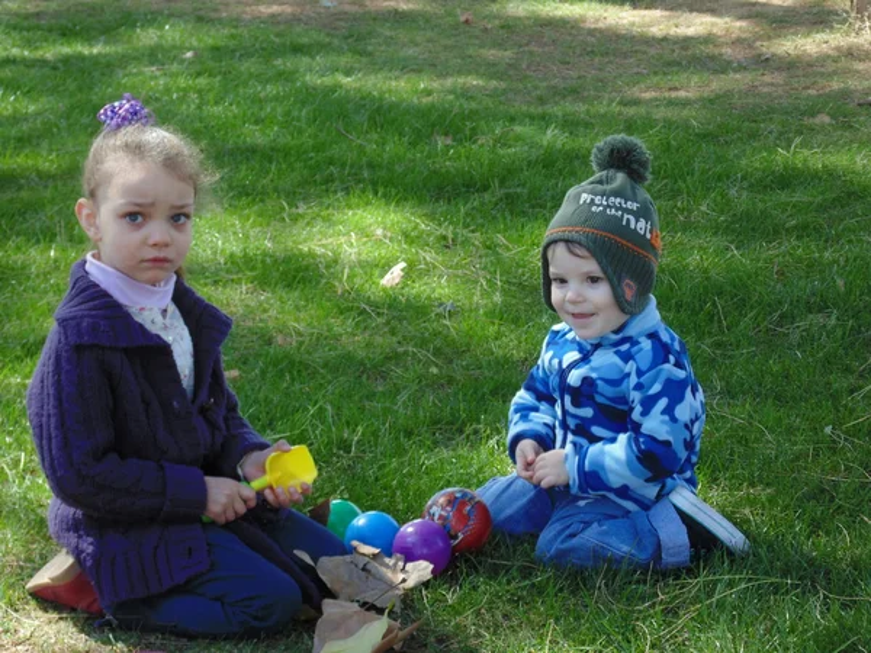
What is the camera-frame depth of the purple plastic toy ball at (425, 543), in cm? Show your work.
Edges: (397, 532), (451, 559)
True size across the line of sight ≈ 17.4 cm
Size in pixels = √((451 - 397)² + (559 - 532)²) = 60 px
Focal length ≈ 1240 px
Depth = focal length × true size / size in pixels = 1240 × 17.4 / 60 = 359.6 cm
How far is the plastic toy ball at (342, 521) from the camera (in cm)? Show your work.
Edges: (350, 501), (329, 530)
True size across the line of sight ≈ 11.0 cm
Size in pixels = √((350 - 329)² + (530 - 501)²) = 36 px
Depth = focal length × true size / size in pixels = 1240 × 11.0 / 36 = 378.9 cm
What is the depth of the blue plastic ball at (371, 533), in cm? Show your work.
Edges: (347, 526), (394, 538)
True size across the line of sight ≈ 14.7 cm
Size in pixels = √((394 - 347)² + (538 - 526)²) = 49 px
Depth = focal length × true size / size in pixels = 1240 × 14.7 / 49 = 372.0 cm
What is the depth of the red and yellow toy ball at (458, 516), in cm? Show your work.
Edges: (438, 491), (483, 545)
True size across the line of sight ≈ 21.0 cm
Size in pixels = √((483 - 438)² + (545 - 491)²) = 70 px
Depth = focal length × true size / size in pixels = 1240 × 21.0 / 70 = 372.0 cm
